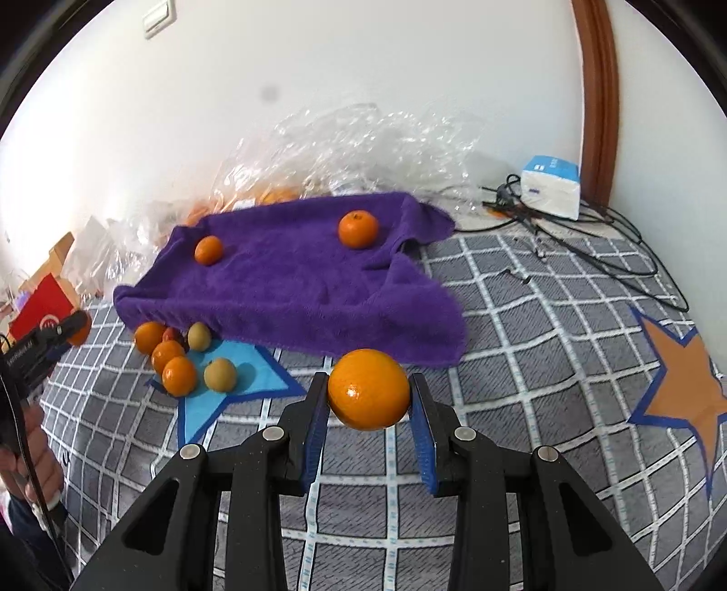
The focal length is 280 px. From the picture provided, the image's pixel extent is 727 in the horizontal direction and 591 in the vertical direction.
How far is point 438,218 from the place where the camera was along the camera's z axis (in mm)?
303

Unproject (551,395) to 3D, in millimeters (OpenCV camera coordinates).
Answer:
(114, 53, 141)

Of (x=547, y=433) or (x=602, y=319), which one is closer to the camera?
(x=547, y=433)

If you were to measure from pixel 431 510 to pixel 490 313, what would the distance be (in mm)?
147

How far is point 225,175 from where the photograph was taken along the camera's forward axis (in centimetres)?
40.5

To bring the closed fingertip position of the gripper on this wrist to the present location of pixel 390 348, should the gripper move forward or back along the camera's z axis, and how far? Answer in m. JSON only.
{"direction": "forward", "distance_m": 0.053}

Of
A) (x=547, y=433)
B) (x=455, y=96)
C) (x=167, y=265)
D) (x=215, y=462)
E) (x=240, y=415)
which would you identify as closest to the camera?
(x=215, y=462)

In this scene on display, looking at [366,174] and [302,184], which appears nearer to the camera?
[366,174]

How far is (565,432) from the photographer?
123mm

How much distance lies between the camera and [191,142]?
40.7 centimetres

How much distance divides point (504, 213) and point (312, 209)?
25.7 cm

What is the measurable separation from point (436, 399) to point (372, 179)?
302 mm

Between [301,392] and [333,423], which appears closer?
[333,423]

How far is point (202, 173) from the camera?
0.457 metres

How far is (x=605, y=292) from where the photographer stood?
0.648 ft

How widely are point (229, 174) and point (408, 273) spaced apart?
39.9 centimetres

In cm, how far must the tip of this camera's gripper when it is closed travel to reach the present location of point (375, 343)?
5.6

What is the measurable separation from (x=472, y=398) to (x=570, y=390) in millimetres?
66

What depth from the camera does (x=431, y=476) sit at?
6.5 cm

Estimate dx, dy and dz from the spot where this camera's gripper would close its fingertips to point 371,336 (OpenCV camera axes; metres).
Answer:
(0.001, -0.019, 0.052)

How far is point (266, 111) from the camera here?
1.249 feet

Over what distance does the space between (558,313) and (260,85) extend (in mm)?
544

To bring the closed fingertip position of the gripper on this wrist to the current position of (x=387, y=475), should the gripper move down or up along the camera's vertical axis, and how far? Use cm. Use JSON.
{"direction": "down", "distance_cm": 5.4}

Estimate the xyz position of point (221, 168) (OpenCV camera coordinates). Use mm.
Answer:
(-257, -246, 397)

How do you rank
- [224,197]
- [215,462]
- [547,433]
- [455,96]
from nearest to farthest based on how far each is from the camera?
[215,462] < [547,433] < [455,96] < [224,197]

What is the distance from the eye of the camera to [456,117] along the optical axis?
0.297m

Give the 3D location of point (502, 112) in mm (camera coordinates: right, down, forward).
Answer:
(231, -339, 355)
